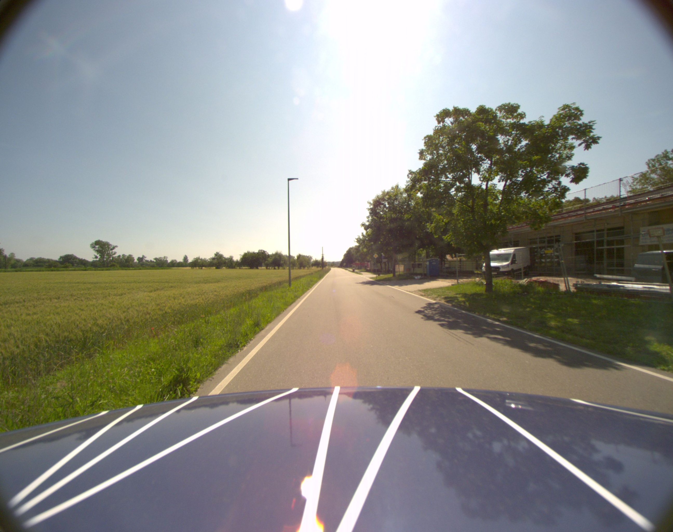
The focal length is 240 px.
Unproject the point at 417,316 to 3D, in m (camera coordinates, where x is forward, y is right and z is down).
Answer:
(8.02, 2.71, 1.60)

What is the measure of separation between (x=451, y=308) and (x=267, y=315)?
23.6 ft

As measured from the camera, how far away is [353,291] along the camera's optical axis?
1580cm

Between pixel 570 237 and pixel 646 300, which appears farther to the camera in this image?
pixel 570 237

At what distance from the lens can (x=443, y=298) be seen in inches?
467

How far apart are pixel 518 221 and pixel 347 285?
13124 millimetres

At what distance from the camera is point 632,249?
15.9 meters

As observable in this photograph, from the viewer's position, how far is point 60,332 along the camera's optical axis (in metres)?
4.47

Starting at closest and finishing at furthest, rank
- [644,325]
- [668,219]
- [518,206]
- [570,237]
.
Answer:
[644,325]
[518,206]
[668,219]
[570,237]

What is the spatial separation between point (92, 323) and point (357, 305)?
7993 millimetres

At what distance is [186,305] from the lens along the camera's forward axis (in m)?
8.17

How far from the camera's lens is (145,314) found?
620 centimetres

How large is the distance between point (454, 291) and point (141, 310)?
542 inches

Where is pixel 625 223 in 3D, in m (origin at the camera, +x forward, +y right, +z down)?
(16.32, 19.83, -3.12)

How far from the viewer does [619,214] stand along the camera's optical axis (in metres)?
14.6

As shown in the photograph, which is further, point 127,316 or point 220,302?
point 220,302

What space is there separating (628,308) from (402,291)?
9790 millimetres

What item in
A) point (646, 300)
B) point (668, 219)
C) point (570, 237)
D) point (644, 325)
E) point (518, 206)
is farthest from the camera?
point (570, 237)

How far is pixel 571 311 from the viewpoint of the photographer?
6.97 meters

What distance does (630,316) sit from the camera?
5927 millimetres

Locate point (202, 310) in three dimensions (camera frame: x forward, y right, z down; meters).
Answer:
(7.83, -4.48, 1.37)

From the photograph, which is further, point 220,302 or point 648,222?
point 648,222

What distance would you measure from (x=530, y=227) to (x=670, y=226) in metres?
10.6
